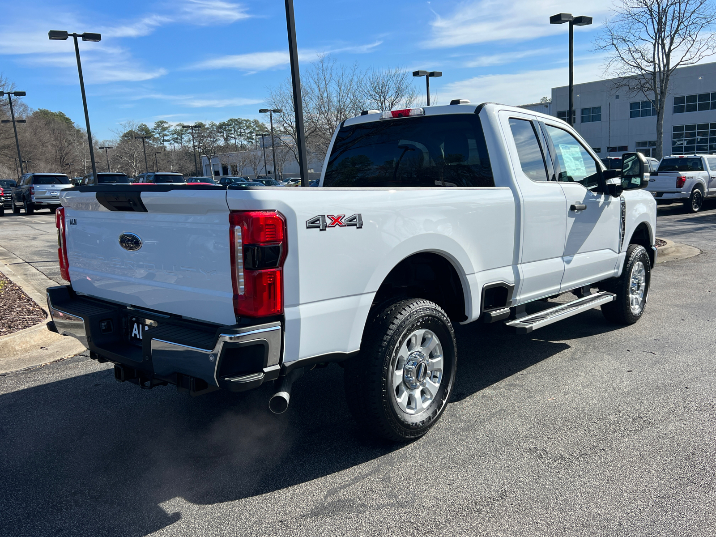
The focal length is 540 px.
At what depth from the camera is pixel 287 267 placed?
262 cm

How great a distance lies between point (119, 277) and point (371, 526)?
2012mm

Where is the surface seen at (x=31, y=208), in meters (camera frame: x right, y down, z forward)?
(-14.95, -2.74, 24.61)

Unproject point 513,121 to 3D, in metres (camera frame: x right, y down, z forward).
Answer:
(1.25, -1.18, 4.32)

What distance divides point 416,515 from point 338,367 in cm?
219

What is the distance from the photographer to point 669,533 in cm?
246

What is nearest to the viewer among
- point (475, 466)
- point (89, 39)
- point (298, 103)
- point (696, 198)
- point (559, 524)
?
point (559, 524)

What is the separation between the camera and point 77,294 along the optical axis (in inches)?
146

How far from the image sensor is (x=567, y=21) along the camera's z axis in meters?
20.1

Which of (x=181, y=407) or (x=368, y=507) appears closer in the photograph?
(x=368, y=507)

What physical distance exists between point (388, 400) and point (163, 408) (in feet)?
6.12

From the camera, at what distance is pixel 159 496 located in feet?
9.41

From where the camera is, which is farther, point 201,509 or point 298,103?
point 298,103

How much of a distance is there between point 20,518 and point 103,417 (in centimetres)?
120

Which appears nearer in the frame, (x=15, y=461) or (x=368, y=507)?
(x=368, y=507)

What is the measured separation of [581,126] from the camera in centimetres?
6138

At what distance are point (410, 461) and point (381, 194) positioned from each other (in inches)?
62.4

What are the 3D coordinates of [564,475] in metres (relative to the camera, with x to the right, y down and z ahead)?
(1.14, 1.15, 2.98)

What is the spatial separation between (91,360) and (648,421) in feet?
15.6

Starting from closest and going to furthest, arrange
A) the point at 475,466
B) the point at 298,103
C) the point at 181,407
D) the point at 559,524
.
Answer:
1. the point at 559,524
2. the point at 475,466
3. the point at 181,407
4. the point at 298,103

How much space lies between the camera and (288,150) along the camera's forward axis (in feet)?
244

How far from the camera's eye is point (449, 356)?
364cm

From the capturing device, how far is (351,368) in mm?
3174
